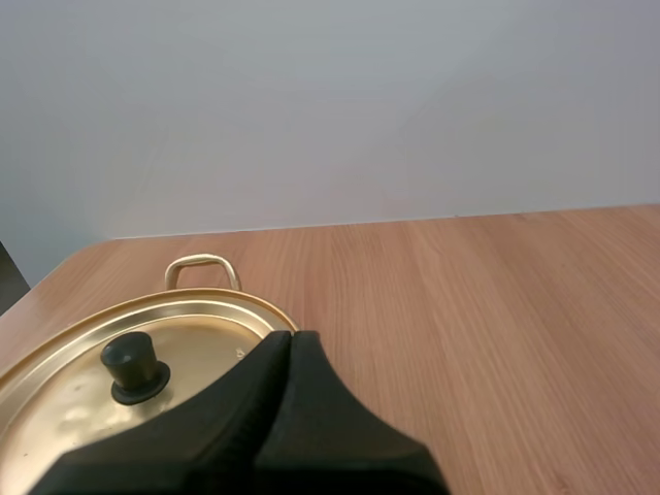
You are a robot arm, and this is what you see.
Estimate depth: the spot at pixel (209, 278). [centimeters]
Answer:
42.6 cm
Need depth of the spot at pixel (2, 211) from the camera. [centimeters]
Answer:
50.7 cm
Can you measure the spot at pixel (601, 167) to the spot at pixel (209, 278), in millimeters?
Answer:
467 mm
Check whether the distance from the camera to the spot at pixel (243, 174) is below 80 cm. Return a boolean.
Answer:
true
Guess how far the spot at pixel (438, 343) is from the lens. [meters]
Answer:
0.319 m
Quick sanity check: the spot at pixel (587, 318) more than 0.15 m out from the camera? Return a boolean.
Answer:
true
